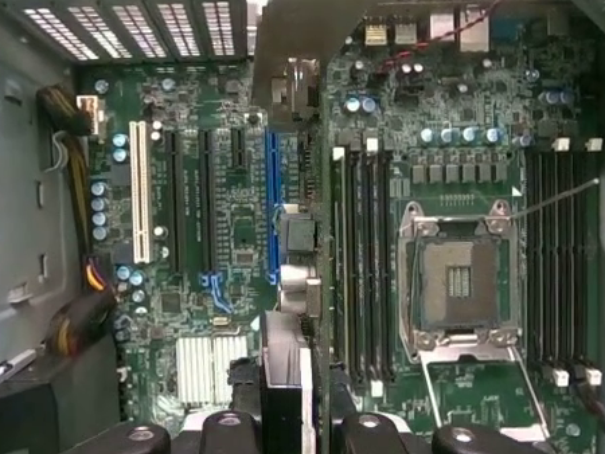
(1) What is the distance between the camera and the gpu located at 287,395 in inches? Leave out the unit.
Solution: 4.9
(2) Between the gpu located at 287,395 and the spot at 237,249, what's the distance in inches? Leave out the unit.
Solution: 8.4
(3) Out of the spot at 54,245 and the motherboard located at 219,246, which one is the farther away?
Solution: motherboard located at 219,246
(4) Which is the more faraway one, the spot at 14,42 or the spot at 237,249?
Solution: spot at 237,249
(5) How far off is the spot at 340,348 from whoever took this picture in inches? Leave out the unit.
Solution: 13.2
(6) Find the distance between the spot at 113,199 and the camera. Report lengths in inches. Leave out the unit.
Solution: 12.7
